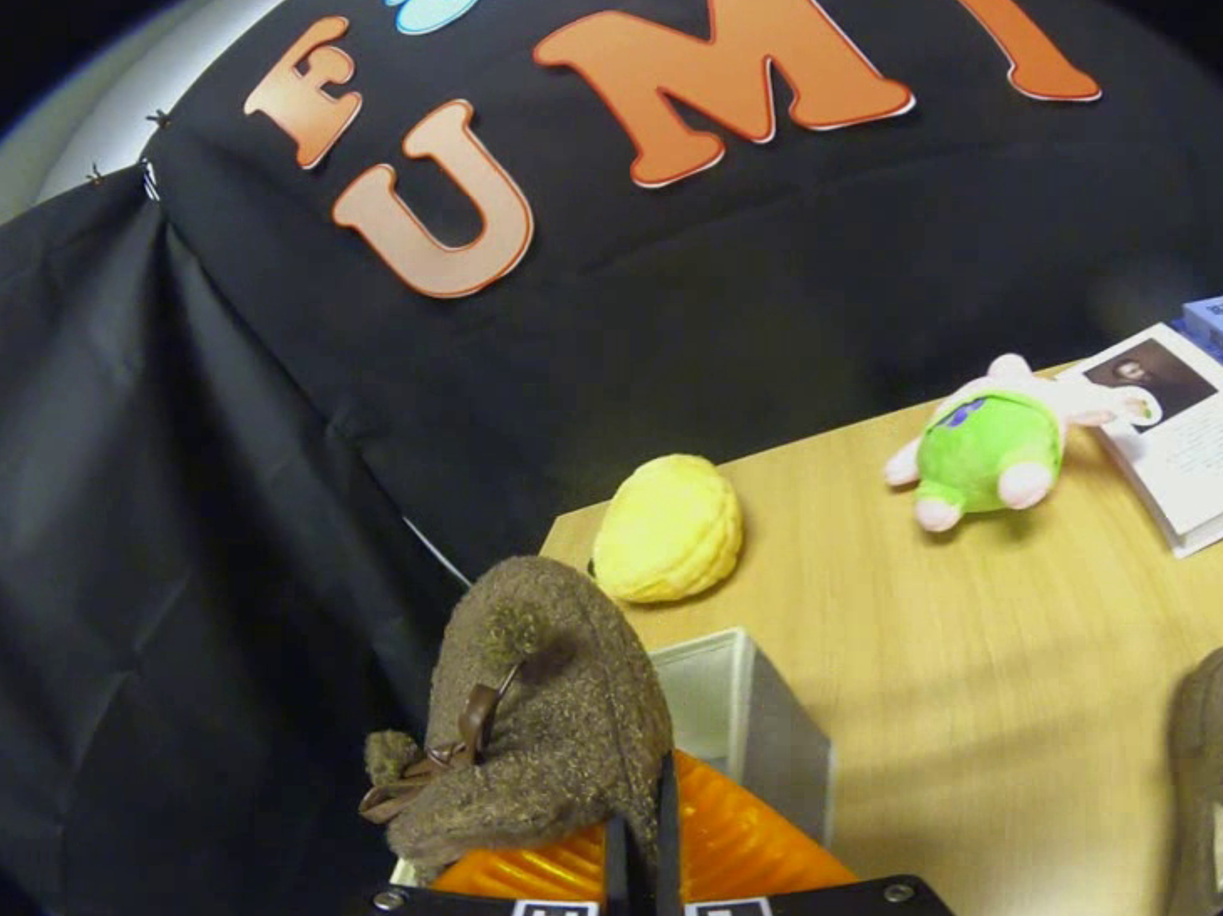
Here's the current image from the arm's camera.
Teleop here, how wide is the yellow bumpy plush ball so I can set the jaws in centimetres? About 14.4 cm, judging by the image.
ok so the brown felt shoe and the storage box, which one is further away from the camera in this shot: The storage box is the more distant one.
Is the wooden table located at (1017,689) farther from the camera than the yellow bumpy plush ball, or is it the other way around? The yellow bumpy plush ball is farther.
